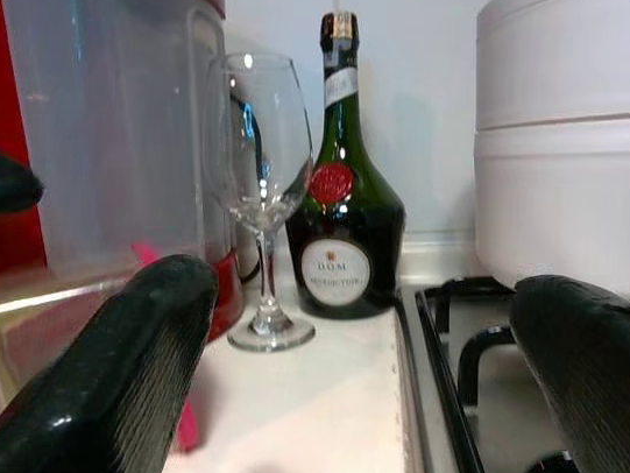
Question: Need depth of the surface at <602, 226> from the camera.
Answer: roughly 21.6 centimetres

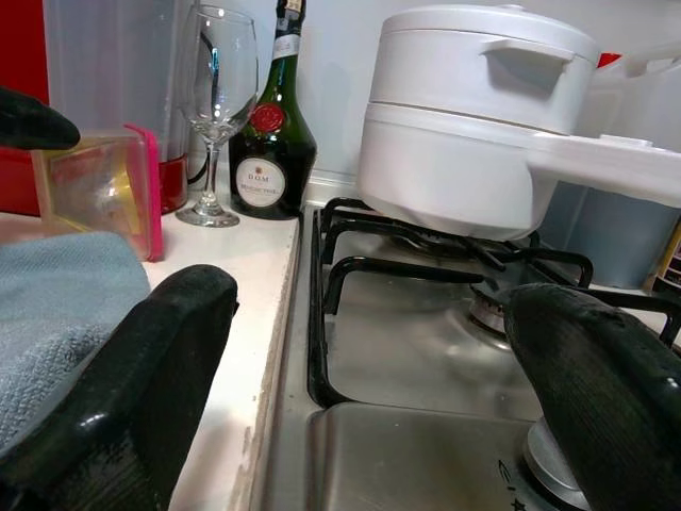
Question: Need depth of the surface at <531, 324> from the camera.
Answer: roughly 9.0 centimetres

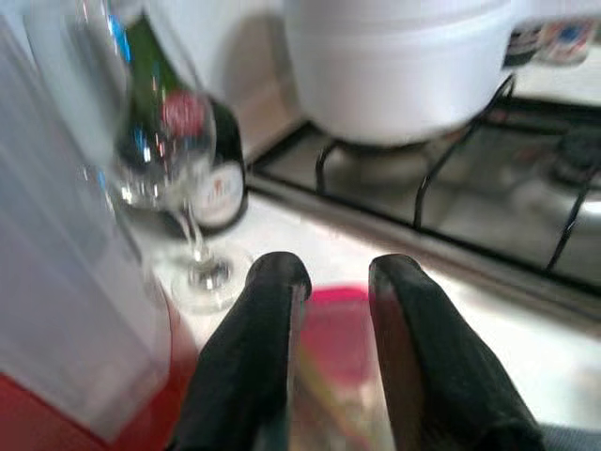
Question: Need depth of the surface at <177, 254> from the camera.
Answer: roughly 33.6 centimetres

